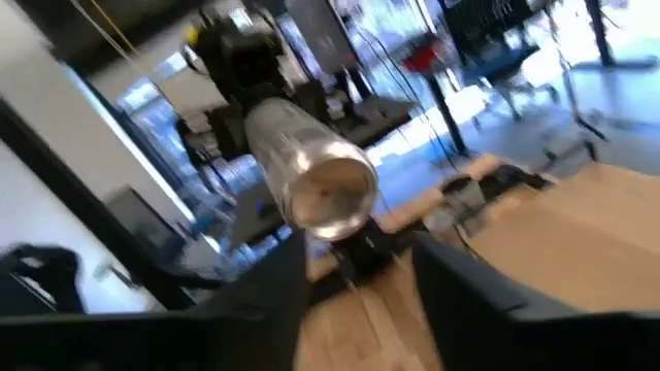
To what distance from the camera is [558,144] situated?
2202 mm

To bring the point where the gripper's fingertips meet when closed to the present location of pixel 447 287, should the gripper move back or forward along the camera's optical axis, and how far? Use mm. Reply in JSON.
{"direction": "back", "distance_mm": 28}

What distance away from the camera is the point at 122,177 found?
3.207m

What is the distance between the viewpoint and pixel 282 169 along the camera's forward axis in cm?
18.8

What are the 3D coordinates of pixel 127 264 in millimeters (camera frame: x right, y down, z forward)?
(-384, 145, 608)

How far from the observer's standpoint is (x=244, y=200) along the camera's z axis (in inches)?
57.01

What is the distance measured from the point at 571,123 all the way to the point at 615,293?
2525mm

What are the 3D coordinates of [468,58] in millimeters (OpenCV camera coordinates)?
(876, -843, 2213)

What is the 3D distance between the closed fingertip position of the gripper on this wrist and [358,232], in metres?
0.625

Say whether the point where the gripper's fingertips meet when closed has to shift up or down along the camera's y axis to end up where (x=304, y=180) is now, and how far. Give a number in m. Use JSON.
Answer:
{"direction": "up", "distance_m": 0.021}

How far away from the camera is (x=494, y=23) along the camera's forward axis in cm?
212.5

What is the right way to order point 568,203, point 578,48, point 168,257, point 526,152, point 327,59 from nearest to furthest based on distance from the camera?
point 568,203 → point 327,59 → point 526,152 → point 168,257 → point 578,48

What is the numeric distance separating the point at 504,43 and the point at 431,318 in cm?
290.4

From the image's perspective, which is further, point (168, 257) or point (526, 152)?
point (168, 257)

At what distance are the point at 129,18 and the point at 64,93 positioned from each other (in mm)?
892

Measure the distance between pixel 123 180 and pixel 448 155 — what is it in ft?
9.992

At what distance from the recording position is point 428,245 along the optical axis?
0.300 feet

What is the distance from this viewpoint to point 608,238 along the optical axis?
326mm

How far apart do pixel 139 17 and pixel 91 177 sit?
1541 mm

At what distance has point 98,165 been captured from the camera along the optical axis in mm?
3123

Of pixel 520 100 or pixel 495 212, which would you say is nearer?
pixel 495 212

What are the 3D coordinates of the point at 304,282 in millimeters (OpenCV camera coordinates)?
(-9, 28, 96)

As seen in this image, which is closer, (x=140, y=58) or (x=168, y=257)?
(x=168, y=257)

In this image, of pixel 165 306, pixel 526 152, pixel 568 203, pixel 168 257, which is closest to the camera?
pixel 568 203

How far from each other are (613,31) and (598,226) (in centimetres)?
380.7

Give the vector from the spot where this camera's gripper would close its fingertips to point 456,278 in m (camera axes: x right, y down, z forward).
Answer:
(0.017, 0.003, -0.033)

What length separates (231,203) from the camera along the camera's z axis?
2.972m
